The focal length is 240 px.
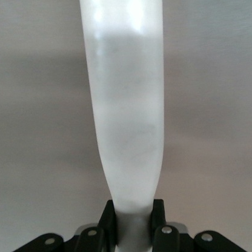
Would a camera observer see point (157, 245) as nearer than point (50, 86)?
Yes

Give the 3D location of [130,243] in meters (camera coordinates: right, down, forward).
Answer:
(0.003, 0.070, 0.138)

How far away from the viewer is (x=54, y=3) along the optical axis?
0.177 m

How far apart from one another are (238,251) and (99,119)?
0.091 m

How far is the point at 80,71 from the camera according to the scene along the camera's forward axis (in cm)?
18.9

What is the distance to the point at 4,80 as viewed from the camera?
20.4 cm

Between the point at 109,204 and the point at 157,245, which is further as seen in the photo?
the point at 109,204

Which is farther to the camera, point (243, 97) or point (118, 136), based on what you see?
point (243, 97)

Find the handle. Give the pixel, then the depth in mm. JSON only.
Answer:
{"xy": [128, 102], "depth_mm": 120}

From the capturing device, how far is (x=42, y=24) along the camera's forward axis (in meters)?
0.183

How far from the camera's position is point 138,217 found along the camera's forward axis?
0.138 metres

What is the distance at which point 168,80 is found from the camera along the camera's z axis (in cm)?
17.8

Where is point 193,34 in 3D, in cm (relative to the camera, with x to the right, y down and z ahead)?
(4.8, -6.6, 16.5)

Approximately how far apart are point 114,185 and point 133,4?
0.096 metres

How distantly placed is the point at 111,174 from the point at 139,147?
0.024 meters

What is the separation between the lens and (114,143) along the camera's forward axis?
128 mm

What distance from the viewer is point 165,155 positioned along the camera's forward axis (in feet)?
0.650
